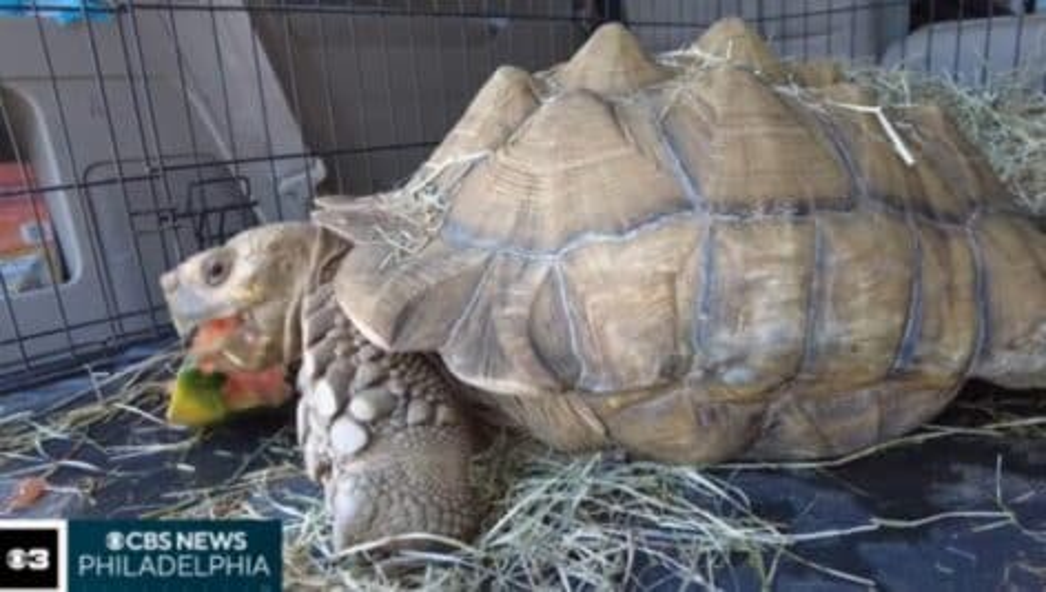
Prompt: Could you tell me the width of the food in tortoise mouth @ (220,380)? Use a full sentence.
Response: Width-wise, the food in tortoise mouth @ (220,380) comes in at 6.1 centimetres.

